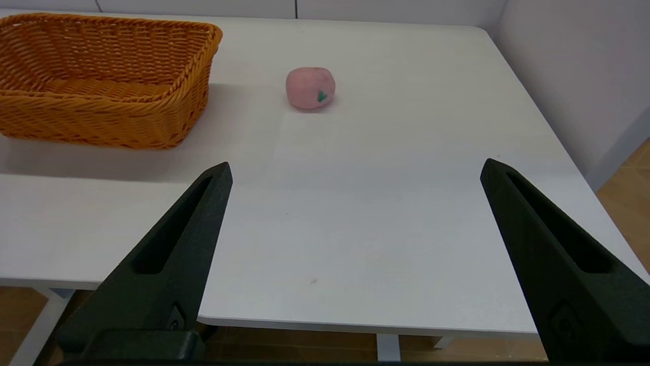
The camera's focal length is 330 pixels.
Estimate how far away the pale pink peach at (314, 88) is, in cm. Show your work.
Actual size ≈ 6.1 cm
Opposite edges: (286, 88), (334, 88)
Size in the image = 334 - 286 = 48 px
Distance from the camera = focal length * actual size / size in the image = 330 * 6.1 / 48 = 41.9 cm
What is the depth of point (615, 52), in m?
0.353
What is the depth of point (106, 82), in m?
0.456
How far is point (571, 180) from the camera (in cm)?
34.8
